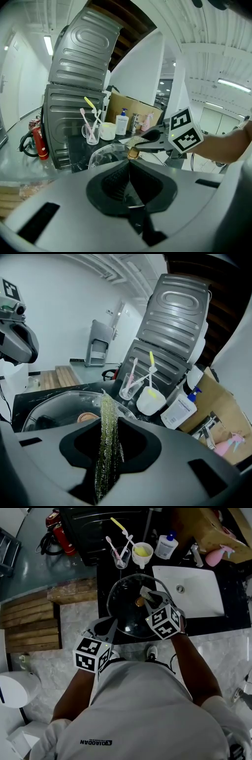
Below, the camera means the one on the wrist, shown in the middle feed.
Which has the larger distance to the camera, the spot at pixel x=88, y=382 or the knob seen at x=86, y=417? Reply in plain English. Looks like the spot at pixel x=88, y=382.
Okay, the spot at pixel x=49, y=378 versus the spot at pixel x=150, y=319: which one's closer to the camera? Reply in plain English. The spot at pixel x=150, y=319, it seems.
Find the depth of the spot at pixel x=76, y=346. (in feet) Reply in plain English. Close to 4.6 ft.
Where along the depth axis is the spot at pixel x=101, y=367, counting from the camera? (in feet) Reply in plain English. Approximately 6.7 ft.
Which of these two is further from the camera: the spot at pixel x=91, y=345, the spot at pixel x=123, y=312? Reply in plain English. My answer is the spot at pixel x=123, y=312.
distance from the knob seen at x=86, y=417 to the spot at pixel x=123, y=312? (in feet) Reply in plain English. Close to 8.8 ft.
